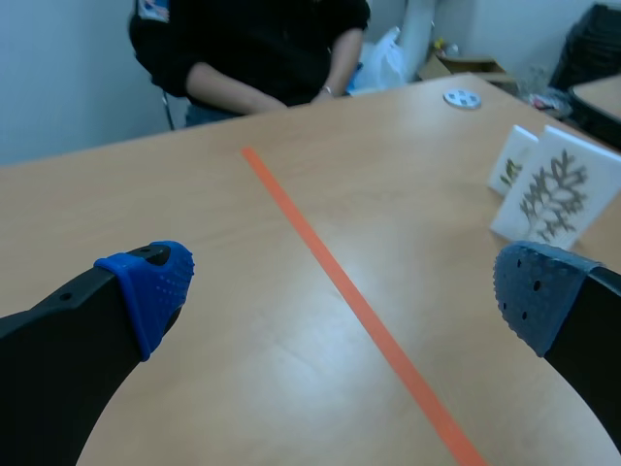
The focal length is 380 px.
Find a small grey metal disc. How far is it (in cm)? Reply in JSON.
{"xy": [463, 98], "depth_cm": 76.3}
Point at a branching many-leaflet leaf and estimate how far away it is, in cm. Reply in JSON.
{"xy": [555, 186], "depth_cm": 42.4}
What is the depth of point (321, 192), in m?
0.536
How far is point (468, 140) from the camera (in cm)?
65.6
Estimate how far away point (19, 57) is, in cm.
84.8
